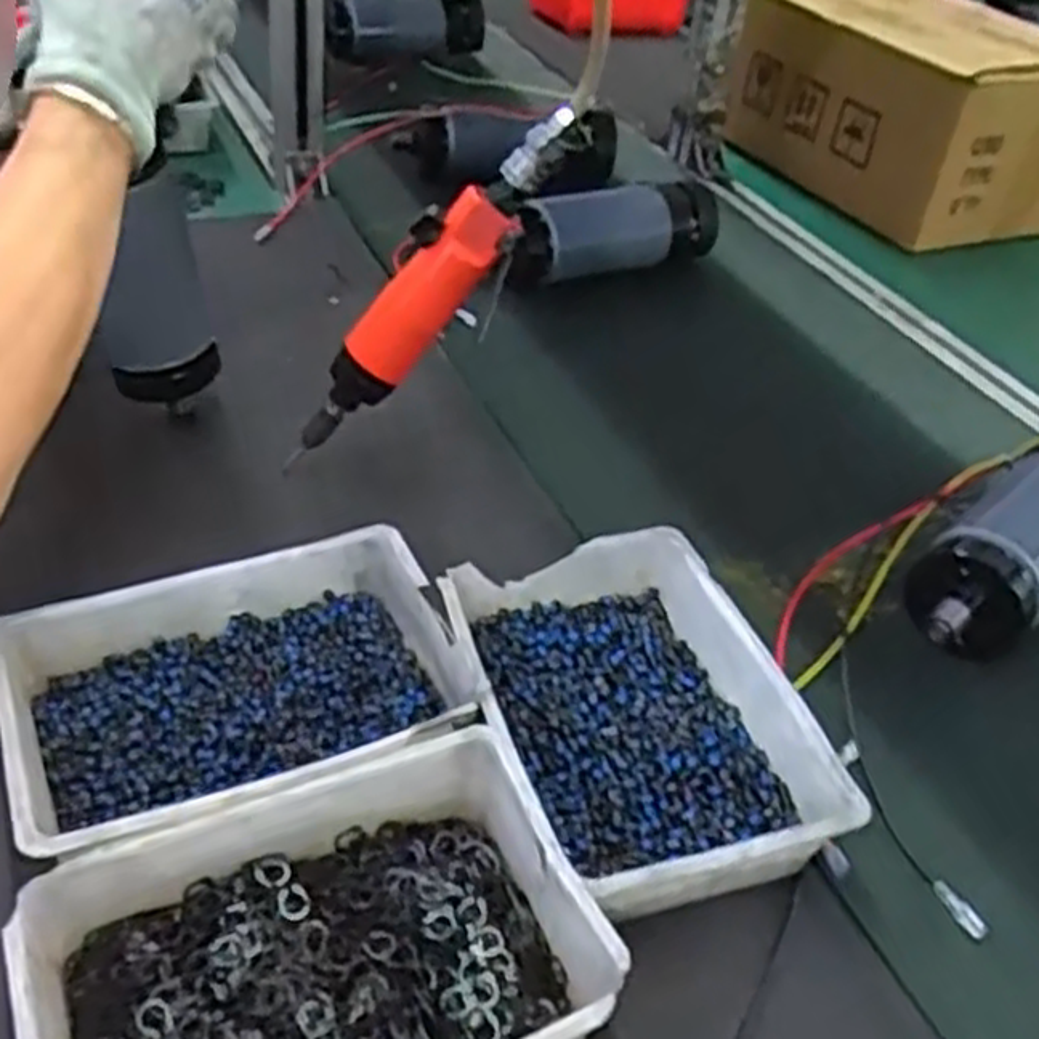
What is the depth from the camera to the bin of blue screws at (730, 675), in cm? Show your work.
Edges: (468, 561), (688, 902)
Real span across the view ≈ 19.5 cm
Span in the image = sqrt((688 - 468)^2 + (902 - 561)^2) = 406 px
Focal length ≈ 1110 px
Distance = focal length * real span / span in the image = 1110 * 19.5 / 406 = 53.3 cm
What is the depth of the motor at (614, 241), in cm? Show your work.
Edges: (511, 252), (718, 215)
Real span across the view ≈ 18.6 cm
Span in the image = sqrt((718 - 511)^2 + (252 - 215)^2) = 210 px
Distance = focal length * real span / span in the image = 1110 * 18.6 / 210 = 98.3 cm
